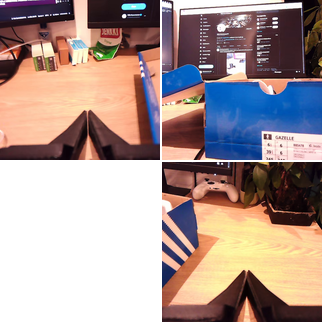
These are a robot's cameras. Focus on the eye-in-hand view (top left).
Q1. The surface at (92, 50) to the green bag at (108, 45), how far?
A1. 0.061 metres.

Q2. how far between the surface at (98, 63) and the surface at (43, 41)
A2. 0.230 metres.

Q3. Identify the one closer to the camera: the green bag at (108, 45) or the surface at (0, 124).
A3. The surface at (0, 124).

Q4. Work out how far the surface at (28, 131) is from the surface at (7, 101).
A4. 0.113 metres.

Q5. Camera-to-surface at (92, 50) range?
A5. 0.566 metres.

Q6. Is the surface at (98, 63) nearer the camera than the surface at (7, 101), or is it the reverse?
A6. The surface at (7, 101).

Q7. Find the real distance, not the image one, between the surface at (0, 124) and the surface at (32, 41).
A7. 0.350 metres.

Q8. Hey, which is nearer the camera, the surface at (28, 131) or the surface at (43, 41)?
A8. The surface at (28, 131).

